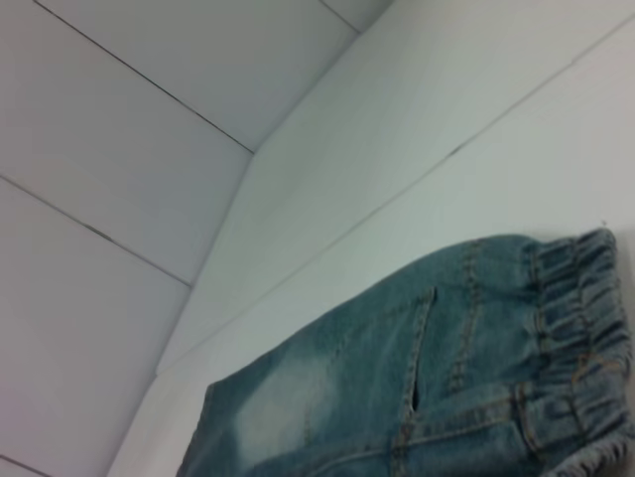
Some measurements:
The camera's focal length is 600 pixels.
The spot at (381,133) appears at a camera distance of 71 centimetres.
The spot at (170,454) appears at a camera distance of 72 centimetres.
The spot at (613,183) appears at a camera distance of 34 centimetres.
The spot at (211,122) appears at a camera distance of 133 centimetres.
